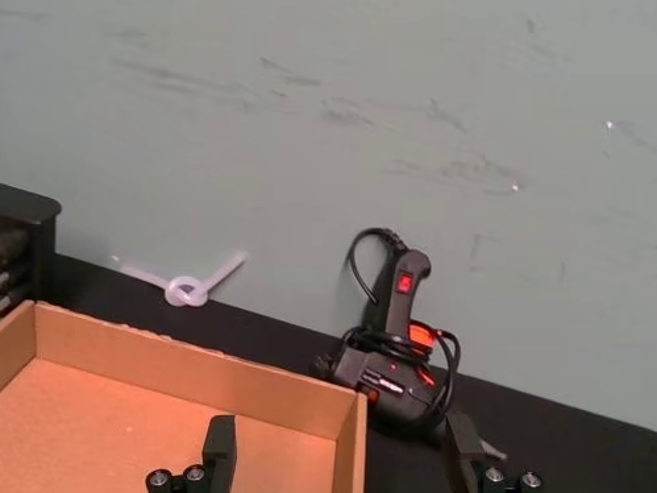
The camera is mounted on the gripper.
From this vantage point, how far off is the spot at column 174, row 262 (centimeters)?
39.5
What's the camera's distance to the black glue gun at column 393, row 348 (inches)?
12.4
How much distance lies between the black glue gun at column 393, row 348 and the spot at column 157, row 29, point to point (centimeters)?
24.6
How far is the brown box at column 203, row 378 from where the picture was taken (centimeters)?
29.6
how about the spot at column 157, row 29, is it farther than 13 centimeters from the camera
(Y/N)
Y
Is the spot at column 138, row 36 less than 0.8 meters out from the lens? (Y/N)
Y
